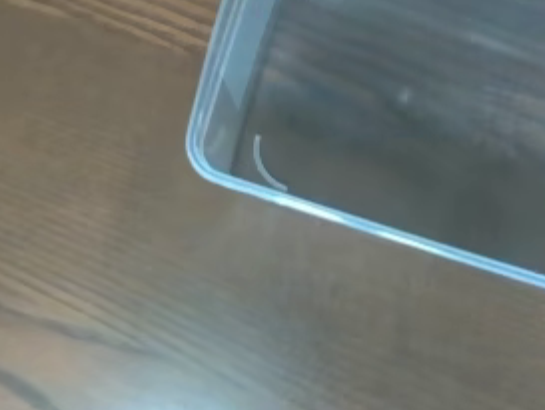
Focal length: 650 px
- Less than 13 inches between the lens and the container located at [512, 111]? (Y/N)
- N
- Checking: how far is pixel [74, 341] from my camera right now (inches)?
- 15.5 inches
- Judging from the image, how far is pixel [492, 307] from the container located at [512, 111] (inches)?
- 4.5 inches
- i need the depth for pixel [438, 59]
(Unit: inches)
- 16.4 inches
- Pixel [492, 307] closer than 7 inches to the lens? (Y/N)
- N
- What distance separates pixel [456, 37] from the camera (inches)?
- 16.5 inches
